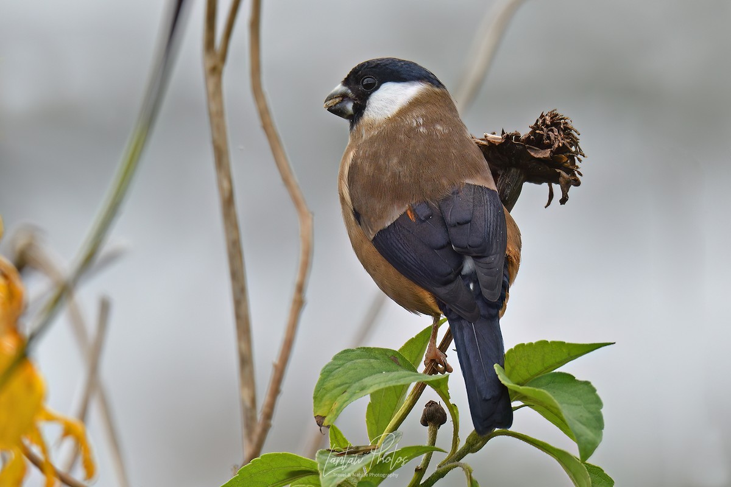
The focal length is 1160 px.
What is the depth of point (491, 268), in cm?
40.3
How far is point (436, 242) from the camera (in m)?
0.422
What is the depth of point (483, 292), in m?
0.394
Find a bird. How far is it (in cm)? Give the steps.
Position in the image: (430, 218)
Endpoints: (371, 61), (505, 425)
Size in pixels = √((505 − 371)² + (425 − 61)²) = 388 px
Real size ≈ 14.5 cm
Distance from the camera = focal length × real size ÷ size in pixels = 1160 × 14.5 ÷ 388 = 43.4 cm
